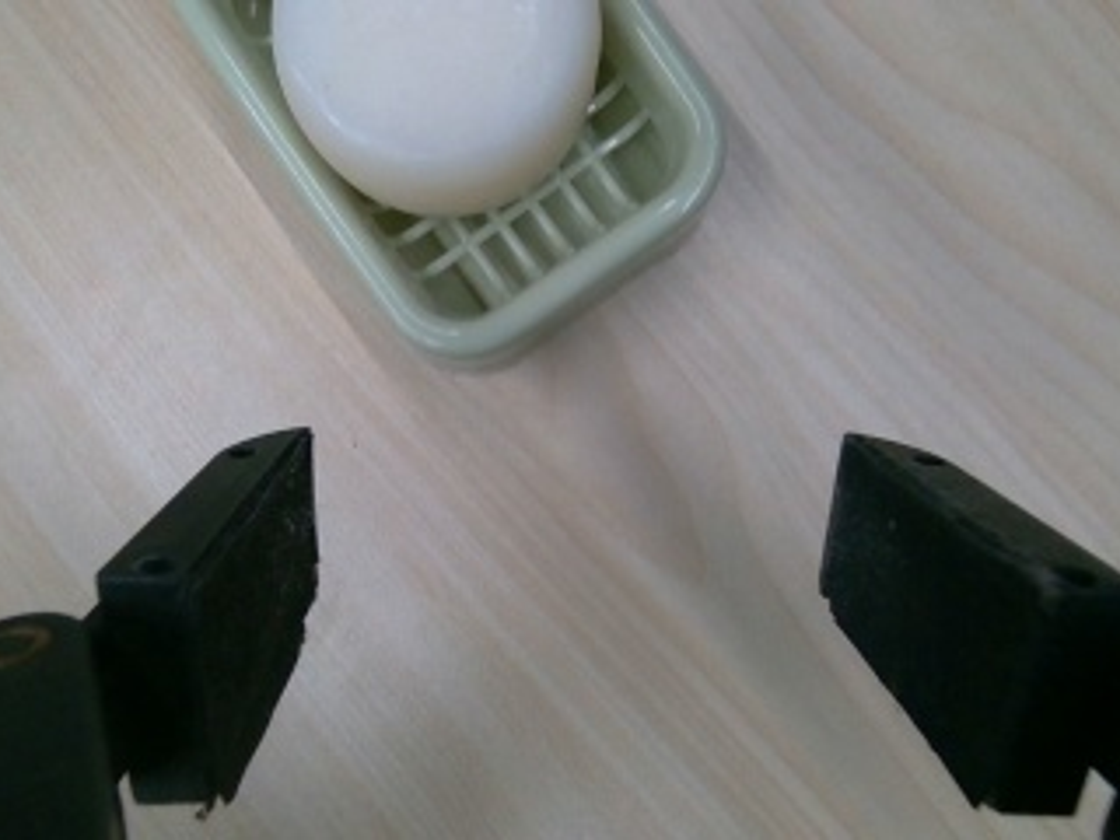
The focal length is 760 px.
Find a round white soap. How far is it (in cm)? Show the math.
Position in the image: (439, 89)
Opposite edges: (292, 108), (586, 108)
Size in the image = 586 − 292 = 294 px
Real size ≈ 5.8 cm
Depth = focal length × real size / size in the image = 760 × 5.8 / 294 = 15.0 cm
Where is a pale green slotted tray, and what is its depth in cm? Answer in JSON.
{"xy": [484, 278], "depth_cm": 18.9}
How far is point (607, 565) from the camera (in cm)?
19.5
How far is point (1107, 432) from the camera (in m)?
0.187
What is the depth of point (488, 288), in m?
0.189
